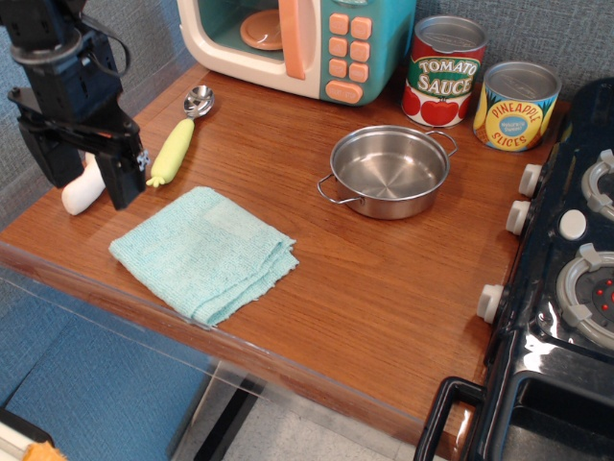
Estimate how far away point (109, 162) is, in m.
0.363
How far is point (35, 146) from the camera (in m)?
0.390
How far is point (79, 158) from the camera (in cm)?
42.6
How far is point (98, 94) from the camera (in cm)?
36.7
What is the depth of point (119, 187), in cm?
37.9
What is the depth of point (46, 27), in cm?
31.8
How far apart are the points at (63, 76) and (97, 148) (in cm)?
5.3
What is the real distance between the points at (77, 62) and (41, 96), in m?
0.033
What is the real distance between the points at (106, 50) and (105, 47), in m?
0.003
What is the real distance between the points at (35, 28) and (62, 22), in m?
0.016
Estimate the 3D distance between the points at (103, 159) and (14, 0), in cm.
10.0
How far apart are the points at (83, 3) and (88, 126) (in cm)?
7.1
